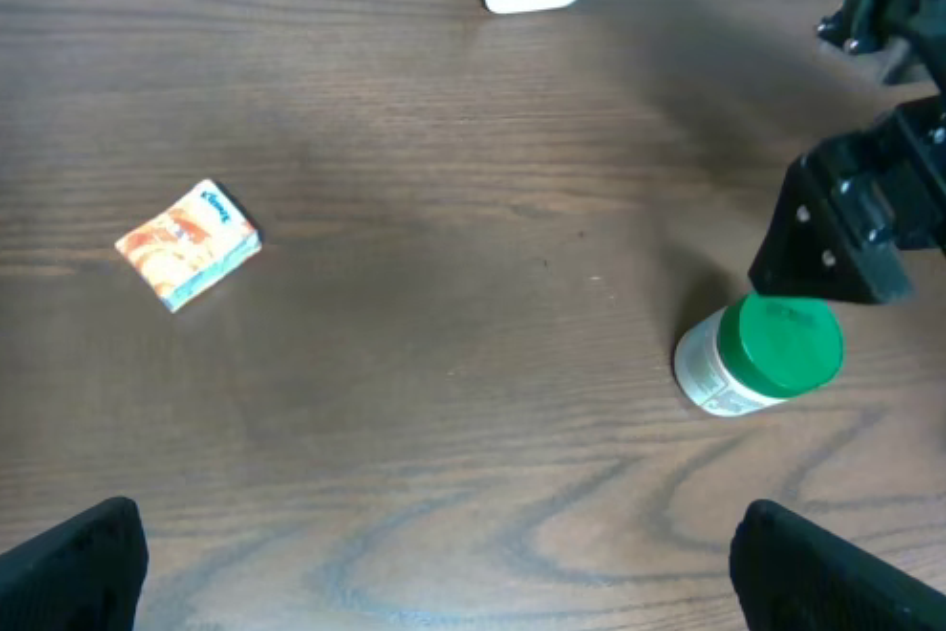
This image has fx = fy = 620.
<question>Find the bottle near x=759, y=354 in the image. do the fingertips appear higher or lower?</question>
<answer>lower</answer>
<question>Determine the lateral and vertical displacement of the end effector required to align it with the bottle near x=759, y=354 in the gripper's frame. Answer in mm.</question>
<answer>right: 185, then down: 103</answer>
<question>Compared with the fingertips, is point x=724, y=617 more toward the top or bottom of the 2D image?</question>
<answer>bottom</answer>
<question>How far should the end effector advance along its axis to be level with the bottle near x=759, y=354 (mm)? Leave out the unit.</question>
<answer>235</answer>
